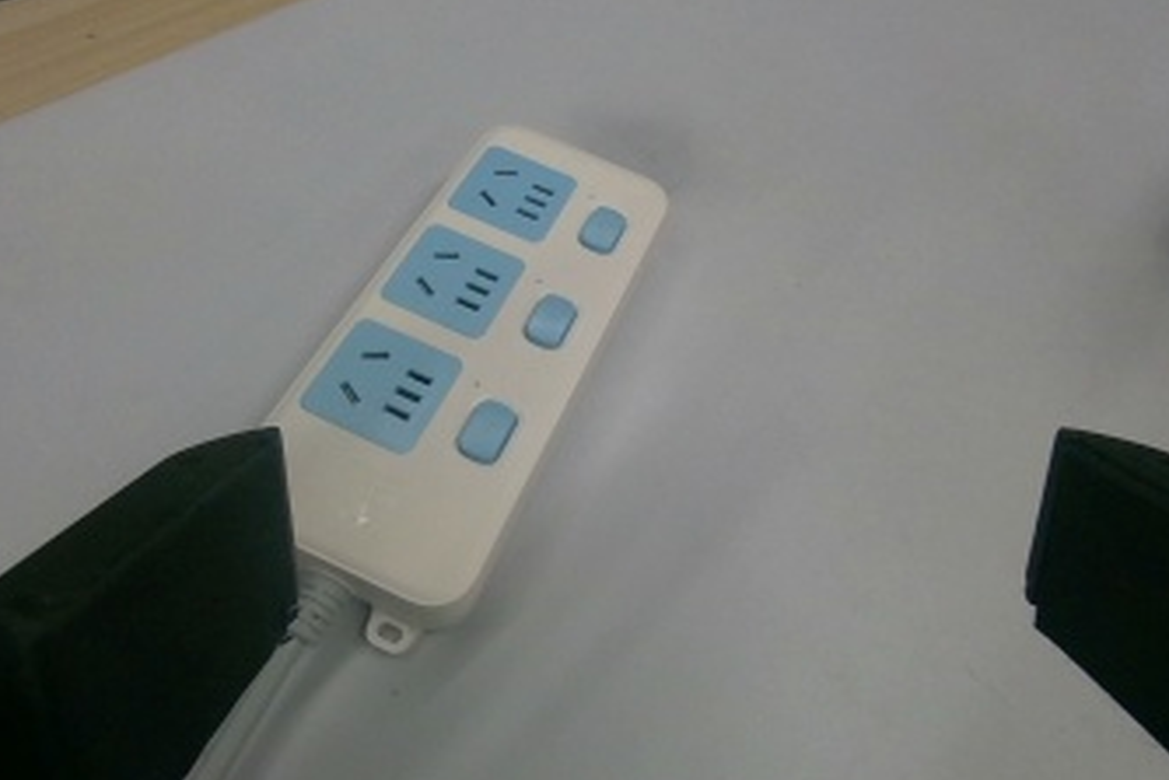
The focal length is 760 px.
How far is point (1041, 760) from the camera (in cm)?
22.0
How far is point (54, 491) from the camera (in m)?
0.214
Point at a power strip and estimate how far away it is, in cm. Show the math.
Position in the image: (418, 410)
Edge pixels: (339, 325), (551, 432)
Size in pixels = √((551 - 339)² + (432 - 325)²) = 237 px
Actual size ≈ 6.9 cm
Distance from the camera = focal length × actual size / size in pixels = 760 × 6.9 / 237 = 22.1 cm
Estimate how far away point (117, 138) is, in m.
0.277
